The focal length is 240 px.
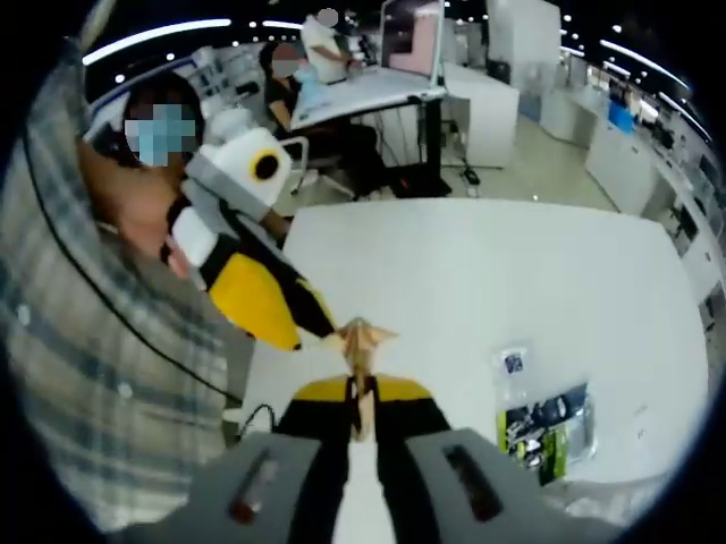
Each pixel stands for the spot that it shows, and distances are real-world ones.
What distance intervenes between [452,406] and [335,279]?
0.225 meters

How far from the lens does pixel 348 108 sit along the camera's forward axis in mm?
304

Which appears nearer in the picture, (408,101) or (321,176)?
(408,101)

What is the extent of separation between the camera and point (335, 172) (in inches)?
61.34

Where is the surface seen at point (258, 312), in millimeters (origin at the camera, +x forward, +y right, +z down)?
(98, -47, 19)

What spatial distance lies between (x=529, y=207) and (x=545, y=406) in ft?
1.160

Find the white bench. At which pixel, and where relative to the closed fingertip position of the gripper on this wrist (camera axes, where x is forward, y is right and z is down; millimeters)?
[499, 272], offset (172, 184, -52)

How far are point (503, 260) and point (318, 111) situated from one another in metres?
0.370

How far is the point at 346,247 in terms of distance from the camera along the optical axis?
366 millimetres

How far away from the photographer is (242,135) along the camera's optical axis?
13.7 cm

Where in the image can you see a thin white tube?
(362, 419)

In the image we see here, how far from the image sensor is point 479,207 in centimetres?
37.9

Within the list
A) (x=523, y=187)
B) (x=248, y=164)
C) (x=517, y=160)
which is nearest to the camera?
(x=248, y=164)

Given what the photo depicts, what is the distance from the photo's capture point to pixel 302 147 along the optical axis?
1162 millimetres

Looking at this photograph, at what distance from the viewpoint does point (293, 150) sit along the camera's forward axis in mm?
1208

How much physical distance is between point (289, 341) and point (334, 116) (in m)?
0.341

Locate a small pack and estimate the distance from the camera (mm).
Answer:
(513, 363), 224 mm

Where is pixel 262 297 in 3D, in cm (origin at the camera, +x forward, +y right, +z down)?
(10.2, -4.6, 1.3)

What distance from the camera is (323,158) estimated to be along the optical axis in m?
1.256

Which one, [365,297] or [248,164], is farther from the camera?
[365,297]

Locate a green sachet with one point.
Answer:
[545,425]
